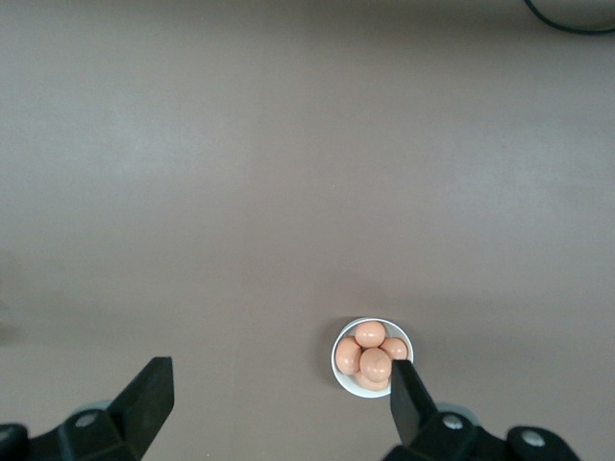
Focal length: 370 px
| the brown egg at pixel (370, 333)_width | 4.4 cm |
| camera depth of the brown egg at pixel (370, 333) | 52.5 cm |
